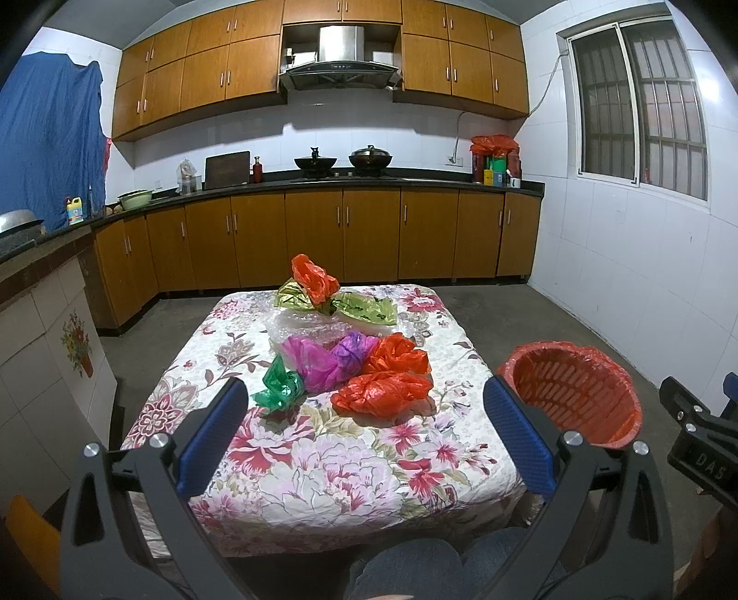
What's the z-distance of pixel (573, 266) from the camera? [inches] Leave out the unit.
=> 62.6
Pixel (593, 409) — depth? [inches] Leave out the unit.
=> 16.1
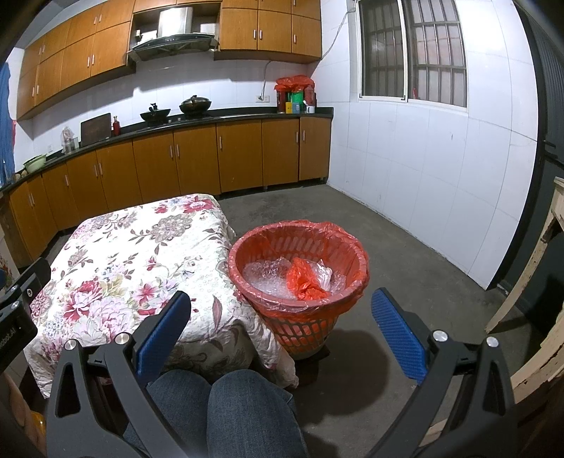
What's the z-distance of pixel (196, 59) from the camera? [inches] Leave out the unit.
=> 65.8
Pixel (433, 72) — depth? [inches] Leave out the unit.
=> 39.8
